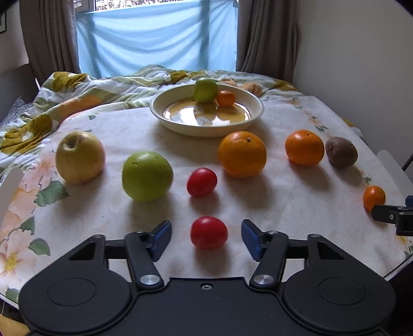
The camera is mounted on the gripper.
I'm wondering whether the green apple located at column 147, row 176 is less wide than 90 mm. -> Yes
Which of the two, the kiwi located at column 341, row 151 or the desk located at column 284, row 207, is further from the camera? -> The kiwi
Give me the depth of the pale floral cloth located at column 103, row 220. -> About 181 mm
